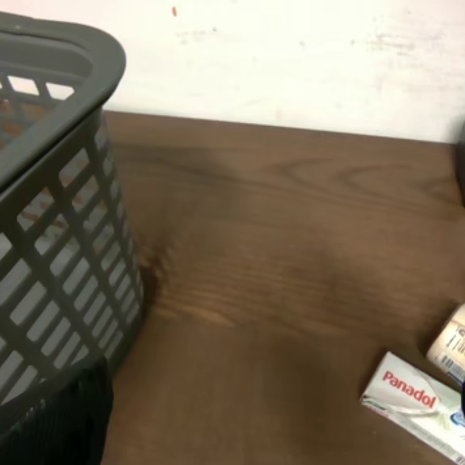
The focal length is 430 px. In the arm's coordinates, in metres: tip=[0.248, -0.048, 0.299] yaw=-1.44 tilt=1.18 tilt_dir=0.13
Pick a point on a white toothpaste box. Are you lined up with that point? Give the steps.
White toothpaste box: pixel (405, 394)
Going straight down, the gripper lands: below the picture
Error right in the picture ≈ 0.110 m
Error up in the picture ≈ 0.100 m
Picture right, in the arm's axes = (cos(yaw), sin(yaw)) = (cos(-1.44), sin(-1.44)) = (0.130, -0.991)
Picture up, in the arm's axes = (-sin(yaw), cos(yaw)) = (0.991, 0.130)
Move = error right × picture right + error up × picture up = 0.110 × (0.130, -0.991) + 0.100 × (0.991, 0.130) = (0.113, -0.096) m
Goal = tip + move = (0.248, -0.048) + (0.113, -0.096) = (0.361, -0.144) m
Distance to move = √(0.113² + (-0.096)²) = 0.148 m
Lined up (within 0.02 m)? 0.148 ≥ 0.02, so no
